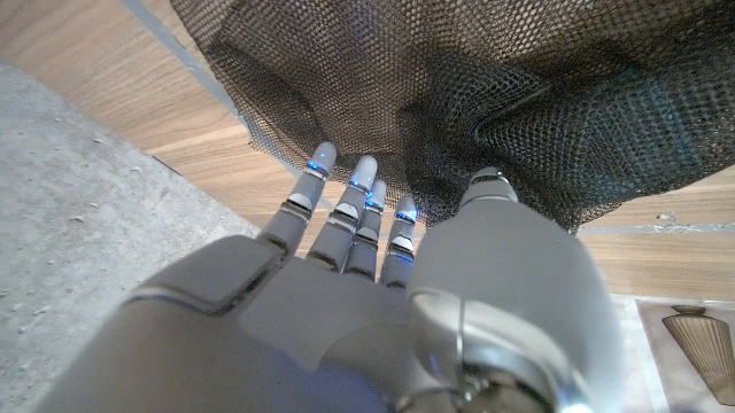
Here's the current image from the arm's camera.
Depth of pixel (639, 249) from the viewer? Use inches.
13.9 inches.
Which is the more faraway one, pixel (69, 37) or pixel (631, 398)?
Pixel (631, 398).
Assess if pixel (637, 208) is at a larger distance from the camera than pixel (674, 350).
No.
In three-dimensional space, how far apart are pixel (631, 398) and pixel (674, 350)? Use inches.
4.1 inches.
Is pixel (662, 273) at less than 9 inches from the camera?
No.
